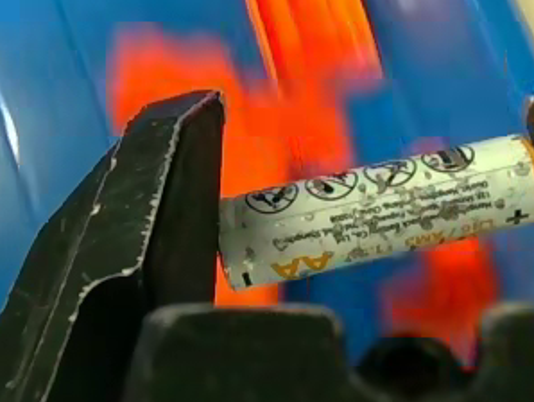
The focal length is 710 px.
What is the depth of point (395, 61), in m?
0.19
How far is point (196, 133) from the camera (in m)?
0.09
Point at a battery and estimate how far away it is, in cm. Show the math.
Pixel: (380, 205)
Edge pixels: (370, 165), (392, 256)
Size in the image = √((392 - 370)² + (256 - 165)²) = 94 px
Physical size ≈ 1.3 cm
Depth = focal length × physical size / size in the image = 710 × 1.3 / 94 = 9.8 cm
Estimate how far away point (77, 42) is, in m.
0.19
